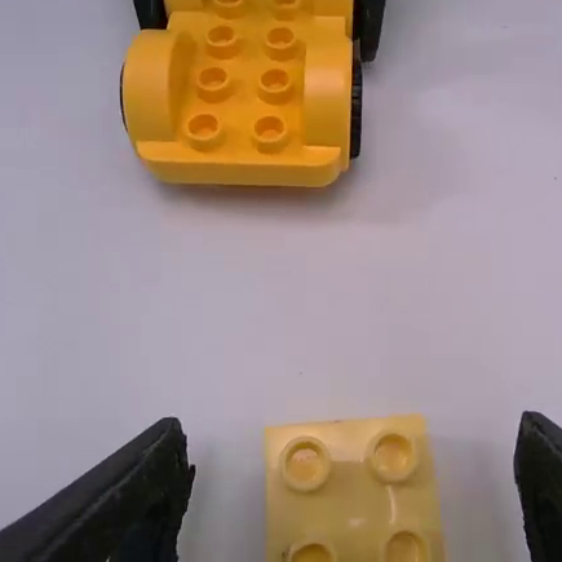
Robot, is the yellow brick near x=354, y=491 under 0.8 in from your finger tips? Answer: Yep
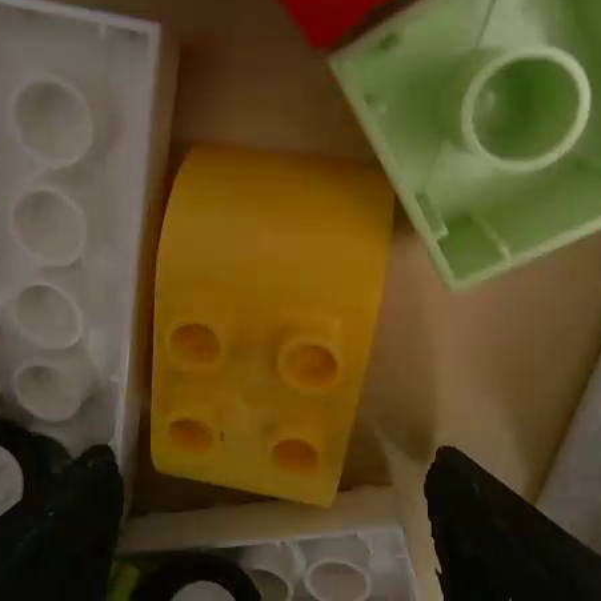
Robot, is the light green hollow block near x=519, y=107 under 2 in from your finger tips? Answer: Nope
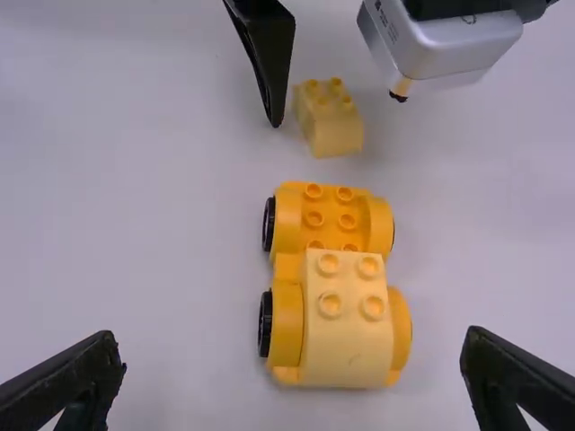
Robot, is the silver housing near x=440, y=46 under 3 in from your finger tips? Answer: Nope
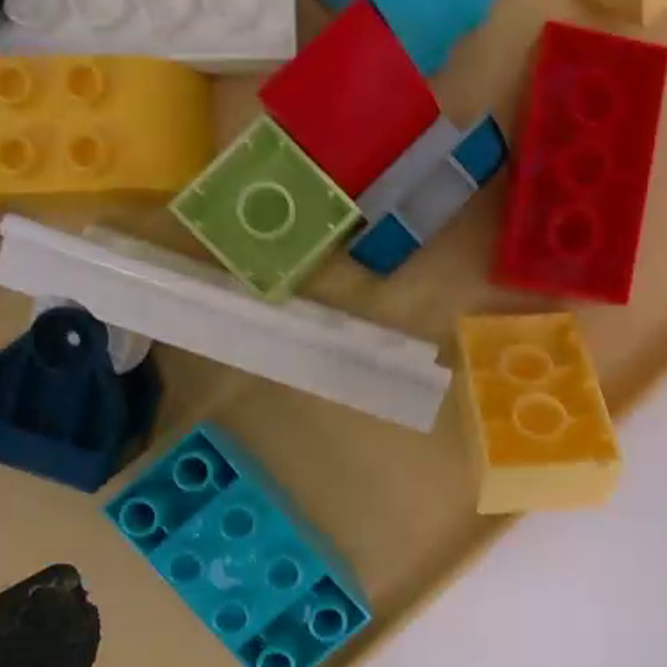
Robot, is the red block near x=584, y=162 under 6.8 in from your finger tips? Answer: Yep
